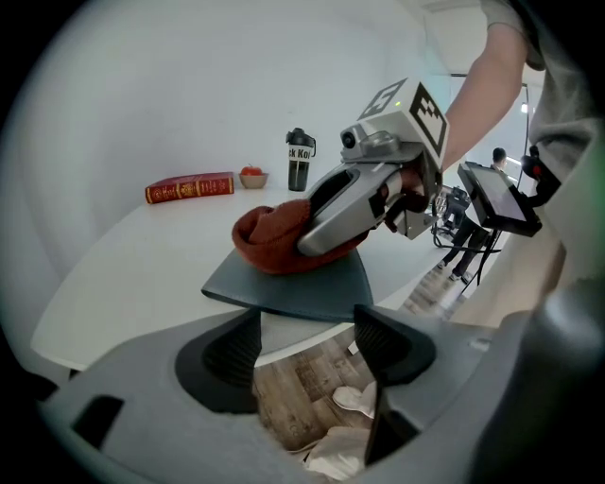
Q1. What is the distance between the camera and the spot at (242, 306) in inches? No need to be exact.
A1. approx. 4 inches

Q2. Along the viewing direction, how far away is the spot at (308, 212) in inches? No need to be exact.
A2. approx. 5 inches

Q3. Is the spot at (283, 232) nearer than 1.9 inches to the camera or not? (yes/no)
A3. no

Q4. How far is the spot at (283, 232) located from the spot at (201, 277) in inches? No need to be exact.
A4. approx. 4 inches

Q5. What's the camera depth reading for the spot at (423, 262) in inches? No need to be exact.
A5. approx. 8 inches

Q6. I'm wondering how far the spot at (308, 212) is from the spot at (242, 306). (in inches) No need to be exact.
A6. approx. 4 inches

